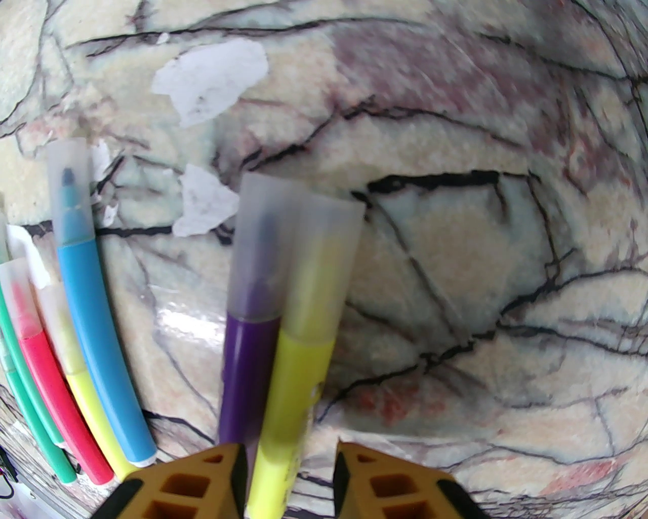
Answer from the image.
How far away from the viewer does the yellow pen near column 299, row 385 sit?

around 8.6 centimeters

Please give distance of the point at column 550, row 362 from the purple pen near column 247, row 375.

around 9.7 centimeters

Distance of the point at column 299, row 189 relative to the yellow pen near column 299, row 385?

around 5.0 centimeters

